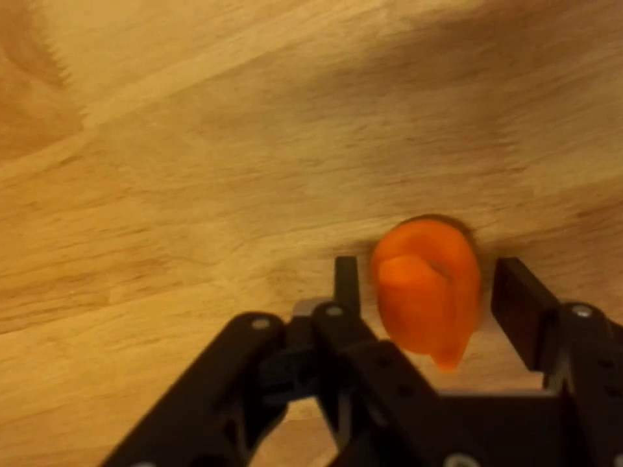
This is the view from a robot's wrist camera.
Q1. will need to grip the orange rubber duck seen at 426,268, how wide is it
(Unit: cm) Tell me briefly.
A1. Width-wise, the orange rubber duck seen at 426,268 comes in at 3.6 centimeters.

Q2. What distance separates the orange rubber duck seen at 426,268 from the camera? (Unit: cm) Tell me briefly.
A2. Looking through the camera, the orange rubber duck seen at 426,268 is about 15.8 centimeters away.

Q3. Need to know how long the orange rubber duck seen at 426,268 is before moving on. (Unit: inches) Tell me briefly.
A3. The overall length of the orange rubber duck seen at 426,268 works out to 2.2 inches.

